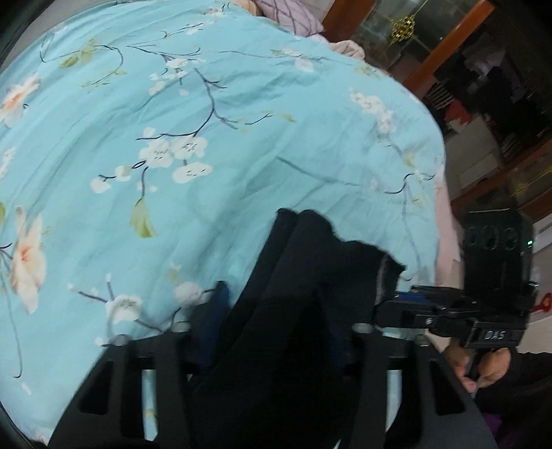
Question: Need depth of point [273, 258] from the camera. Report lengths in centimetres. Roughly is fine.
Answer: Approximately 12 cm.

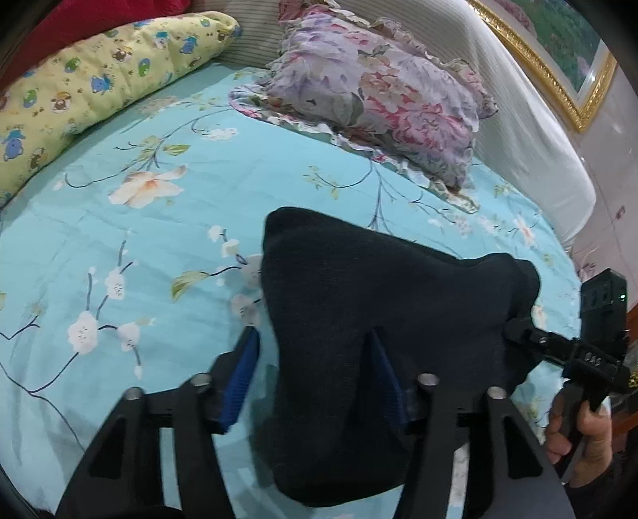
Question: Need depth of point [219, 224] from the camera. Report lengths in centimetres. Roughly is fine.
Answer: Approximately 18 cm.

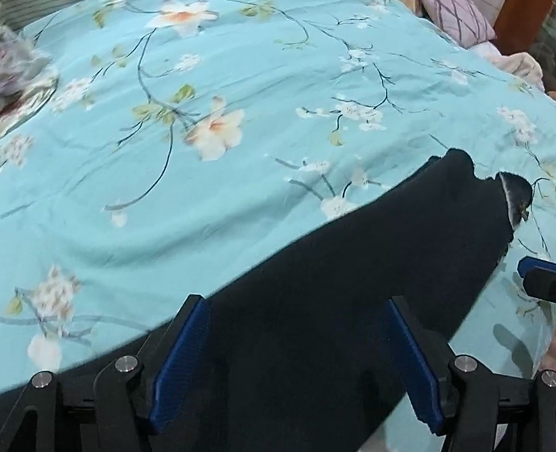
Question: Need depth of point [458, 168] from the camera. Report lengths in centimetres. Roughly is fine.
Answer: Approximately 22 cm.

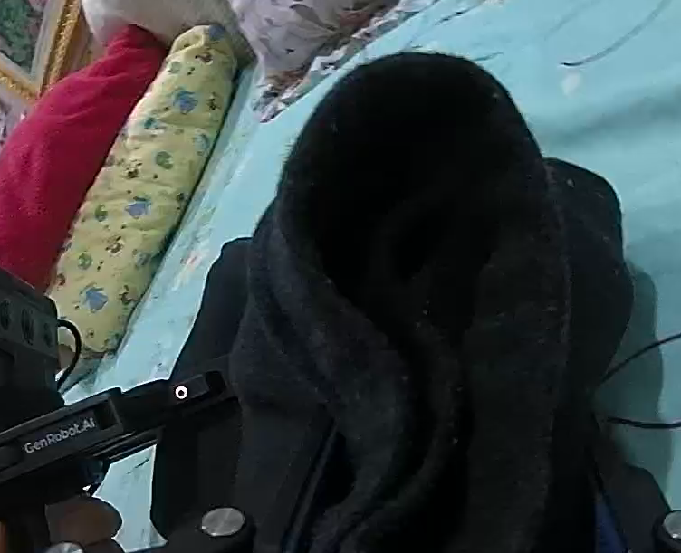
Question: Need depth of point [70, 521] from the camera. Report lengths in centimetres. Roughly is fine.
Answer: Approximately 22 cm.

